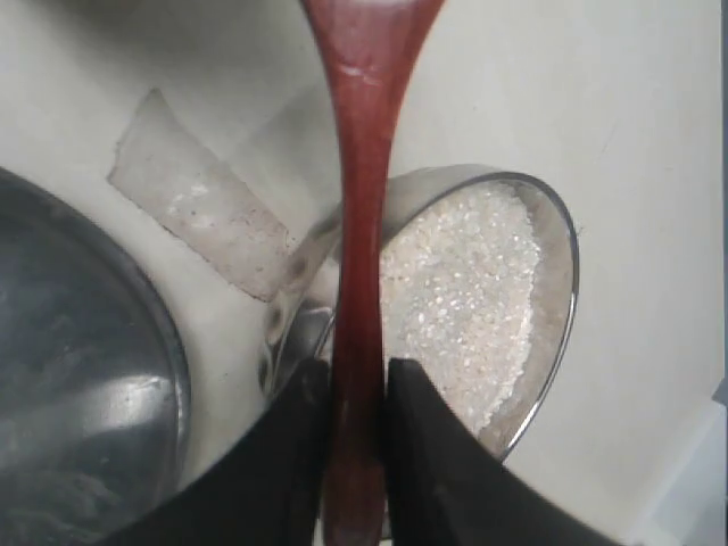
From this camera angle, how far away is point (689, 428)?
650 millimetres

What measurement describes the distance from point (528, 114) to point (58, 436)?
24.5 centimetres

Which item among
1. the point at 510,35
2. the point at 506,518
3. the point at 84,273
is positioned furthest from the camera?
the point at 510,35

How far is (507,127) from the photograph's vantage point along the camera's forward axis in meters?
0.278

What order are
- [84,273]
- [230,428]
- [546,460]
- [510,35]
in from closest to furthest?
[84,273]
[230,428]
[510,35]
[546,460]

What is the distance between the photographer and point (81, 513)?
0.634ft

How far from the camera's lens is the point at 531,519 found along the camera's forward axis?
0.211ft

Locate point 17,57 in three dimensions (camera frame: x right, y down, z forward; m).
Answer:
(-0.088, -0.049, 0.145)

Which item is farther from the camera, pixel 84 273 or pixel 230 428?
pixel 230 428

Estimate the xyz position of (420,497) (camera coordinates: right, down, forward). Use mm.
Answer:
(7, 32, 72)

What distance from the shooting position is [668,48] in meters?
0.349

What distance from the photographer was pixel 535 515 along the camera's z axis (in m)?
0.065

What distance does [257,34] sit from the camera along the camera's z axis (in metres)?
0.182

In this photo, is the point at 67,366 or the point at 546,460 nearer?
the point at 67,366

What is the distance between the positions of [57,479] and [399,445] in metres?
0.147

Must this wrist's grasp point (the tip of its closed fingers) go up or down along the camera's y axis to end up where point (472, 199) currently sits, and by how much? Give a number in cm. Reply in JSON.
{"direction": "up", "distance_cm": 4.8}

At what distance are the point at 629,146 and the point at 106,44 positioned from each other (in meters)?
0.314

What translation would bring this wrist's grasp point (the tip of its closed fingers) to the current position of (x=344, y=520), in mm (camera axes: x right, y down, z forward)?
(-3, 19, -14)

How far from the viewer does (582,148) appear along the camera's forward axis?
0.326 m

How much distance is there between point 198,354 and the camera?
0.678 feet

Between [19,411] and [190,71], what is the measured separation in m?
0.116

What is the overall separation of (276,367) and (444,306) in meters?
0.065

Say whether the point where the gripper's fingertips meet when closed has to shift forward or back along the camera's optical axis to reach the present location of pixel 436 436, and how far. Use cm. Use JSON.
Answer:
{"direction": "back", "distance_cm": 3.5}

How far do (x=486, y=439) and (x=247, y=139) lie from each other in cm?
16.0

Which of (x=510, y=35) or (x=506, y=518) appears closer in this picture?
(x=506, y=518)

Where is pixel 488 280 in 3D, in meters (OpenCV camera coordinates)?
(0.048, 0.012, 0.215)

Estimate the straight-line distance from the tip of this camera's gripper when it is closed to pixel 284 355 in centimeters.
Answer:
5.0
